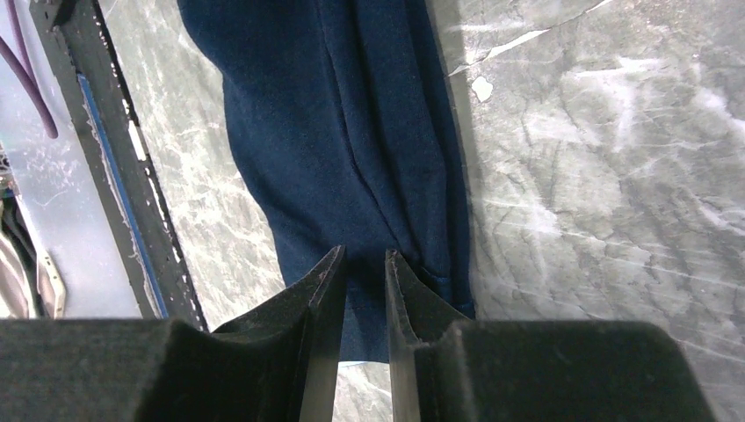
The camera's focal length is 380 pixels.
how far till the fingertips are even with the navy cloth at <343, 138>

Roughly 34mm ahead of the tips.

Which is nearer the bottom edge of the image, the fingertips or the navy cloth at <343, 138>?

The fingertips are nearer the bottom of the image than the navy cloth at <343, 138>.

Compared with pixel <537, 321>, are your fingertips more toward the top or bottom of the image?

The fingertips are closer to the top edge than pixel <537, 321>.

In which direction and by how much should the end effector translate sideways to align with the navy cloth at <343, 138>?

Probably 9mm left.

